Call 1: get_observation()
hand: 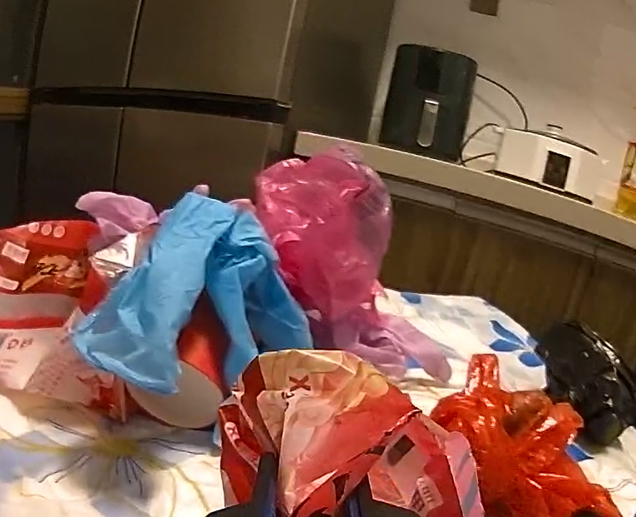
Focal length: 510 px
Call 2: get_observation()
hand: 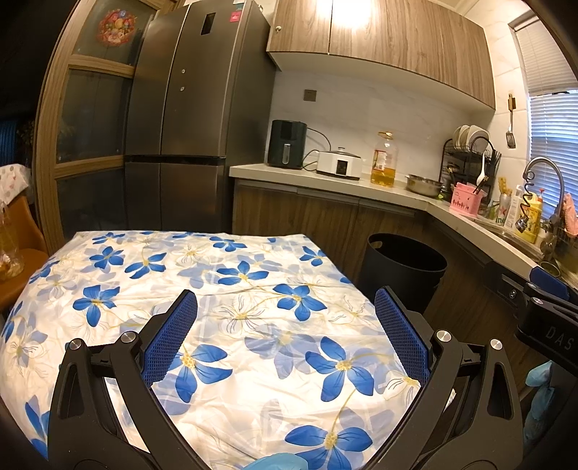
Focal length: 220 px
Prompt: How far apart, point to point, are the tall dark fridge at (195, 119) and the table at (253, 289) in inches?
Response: My estimate is 33.9 inches.

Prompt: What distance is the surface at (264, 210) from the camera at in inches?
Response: That's 42.7 inches.

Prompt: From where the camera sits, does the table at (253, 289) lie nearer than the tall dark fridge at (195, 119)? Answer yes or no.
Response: yes

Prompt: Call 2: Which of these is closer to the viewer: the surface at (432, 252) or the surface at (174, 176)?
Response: The surface at (432, 252) is nearer.

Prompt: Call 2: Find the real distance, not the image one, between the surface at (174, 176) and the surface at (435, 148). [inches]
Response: I'd say 67.2 inches.

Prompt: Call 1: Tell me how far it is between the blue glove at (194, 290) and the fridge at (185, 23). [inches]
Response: roughly 36.5 inches

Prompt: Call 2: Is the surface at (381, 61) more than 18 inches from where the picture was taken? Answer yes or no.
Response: yes

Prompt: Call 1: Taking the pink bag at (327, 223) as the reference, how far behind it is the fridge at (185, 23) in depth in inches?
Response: Just about 26.6 inches.

